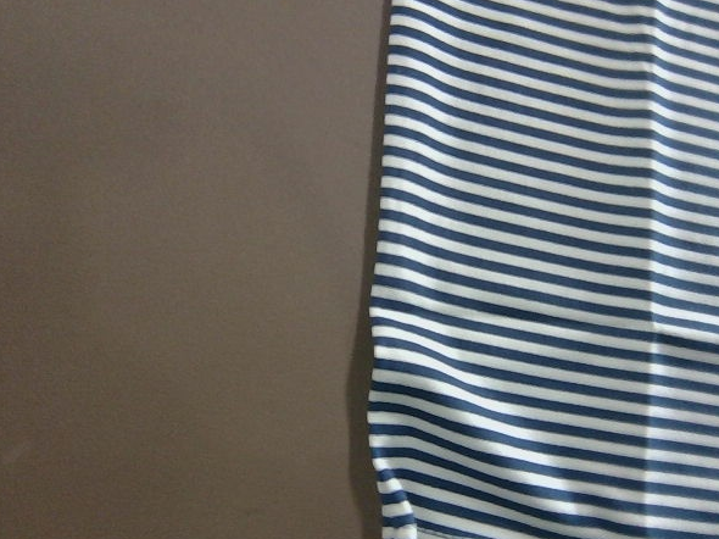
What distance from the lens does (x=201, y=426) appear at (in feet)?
0.529

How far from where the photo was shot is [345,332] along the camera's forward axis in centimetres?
16.9

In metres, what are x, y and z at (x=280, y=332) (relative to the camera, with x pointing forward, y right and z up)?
(0.167, -0.023, -0.018)

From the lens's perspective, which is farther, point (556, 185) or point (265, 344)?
point (556, 185)

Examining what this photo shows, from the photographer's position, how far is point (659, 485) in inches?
6.94

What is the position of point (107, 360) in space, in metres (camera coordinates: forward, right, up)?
(0.161, -0.071, -0.026)

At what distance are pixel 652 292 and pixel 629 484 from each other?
62 millimetres

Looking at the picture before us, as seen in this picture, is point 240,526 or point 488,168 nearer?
point 240,526

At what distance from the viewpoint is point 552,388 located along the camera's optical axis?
17.7cm

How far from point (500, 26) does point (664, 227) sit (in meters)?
0.087

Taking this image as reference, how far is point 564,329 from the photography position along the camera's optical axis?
180mm

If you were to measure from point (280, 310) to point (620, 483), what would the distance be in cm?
11.9

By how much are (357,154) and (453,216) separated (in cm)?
3.6

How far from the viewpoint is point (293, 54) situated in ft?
0.582

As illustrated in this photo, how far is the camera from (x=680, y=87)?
19.7 centimetres

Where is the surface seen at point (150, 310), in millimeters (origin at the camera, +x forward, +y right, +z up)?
(164, -60, -12)

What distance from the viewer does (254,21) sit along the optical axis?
0.177m

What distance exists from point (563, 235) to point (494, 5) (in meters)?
0.082

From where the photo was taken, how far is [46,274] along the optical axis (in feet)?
0.531

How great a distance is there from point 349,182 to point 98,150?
2.93 inches

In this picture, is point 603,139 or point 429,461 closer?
point 429,461
